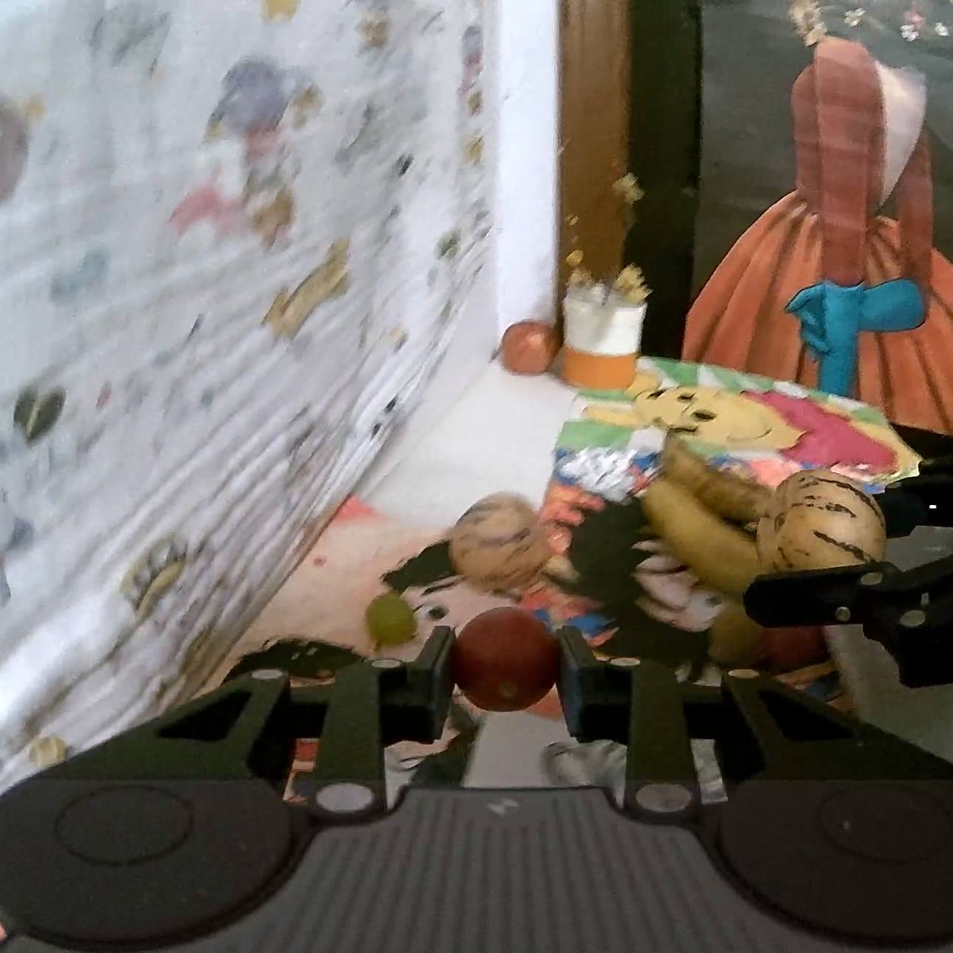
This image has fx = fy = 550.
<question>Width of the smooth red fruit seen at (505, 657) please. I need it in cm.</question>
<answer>I'd estimate 2.7 centimeters.</answer>
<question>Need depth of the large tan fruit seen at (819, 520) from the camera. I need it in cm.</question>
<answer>The camera is 16.8 centimeters from the large tan fruit seen at (819, 520).</answer>
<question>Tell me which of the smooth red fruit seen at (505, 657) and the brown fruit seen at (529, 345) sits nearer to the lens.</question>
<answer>The smooth red fruit.</answer>
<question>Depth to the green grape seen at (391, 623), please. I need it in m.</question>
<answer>I'd estimate 0.255 meters.</answer>
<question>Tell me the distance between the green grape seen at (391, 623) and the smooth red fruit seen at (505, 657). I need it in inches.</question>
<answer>Roughly 5.4 inches.</answer>
